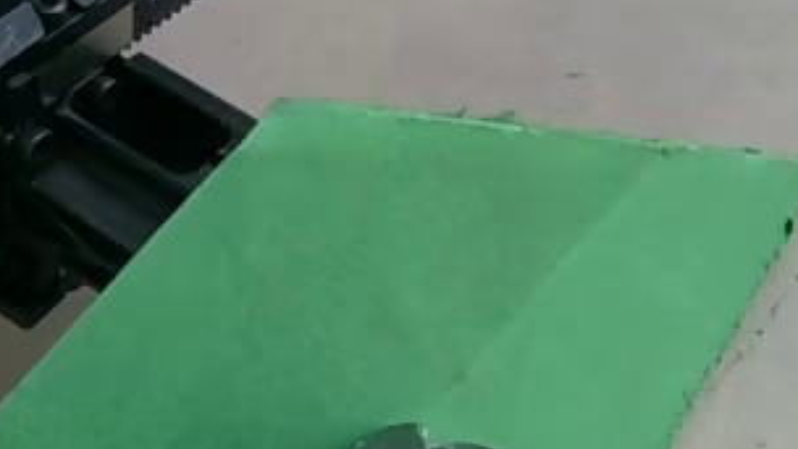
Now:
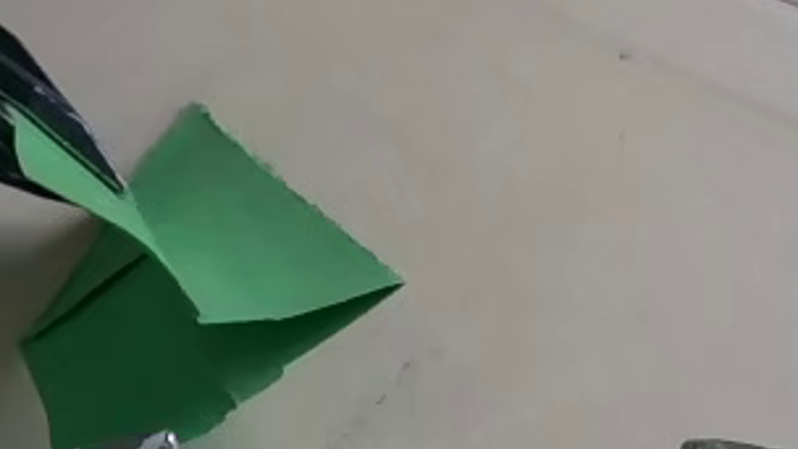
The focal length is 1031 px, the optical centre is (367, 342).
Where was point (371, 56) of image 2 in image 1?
out of view
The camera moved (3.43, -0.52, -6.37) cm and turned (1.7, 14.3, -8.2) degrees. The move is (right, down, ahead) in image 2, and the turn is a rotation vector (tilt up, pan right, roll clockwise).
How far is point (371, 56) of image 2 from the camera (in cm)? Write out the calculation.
In image 1: out of view, so can't triangulate
Estimated depth ≈ 29.5 cm
